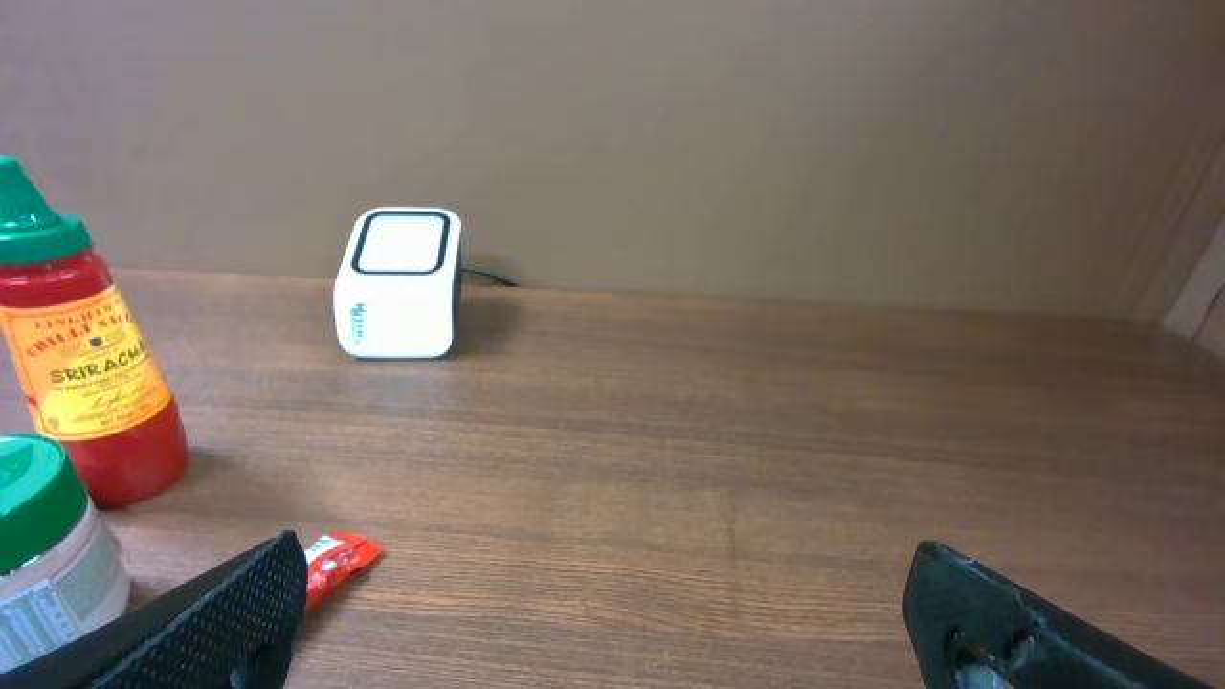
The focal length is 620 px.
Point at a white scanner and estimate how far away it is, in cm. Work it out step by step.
Position in the image: (397, 278)
Edge pixels: (335, 282), (460, 282)
Apparent size = 460 - 335 = 125 px
Real size ~ 9.5 cm
Depth = focal length * real size / apparent size = 620 * 9.5 / 125 = 47.1 cm
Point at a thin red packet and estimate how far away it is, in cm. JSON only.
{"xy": [341, 552], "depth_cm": 30.6}
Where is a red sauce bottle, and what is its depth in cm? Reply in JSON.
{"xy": [100, 399], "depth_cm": 31.0}
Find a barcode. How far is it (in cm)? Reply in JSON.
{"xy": [35, 622], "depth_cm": 23.7}
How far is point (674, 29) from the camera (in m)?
0.521
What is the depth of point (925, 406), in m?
0.467
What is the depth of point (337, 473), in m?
0.371
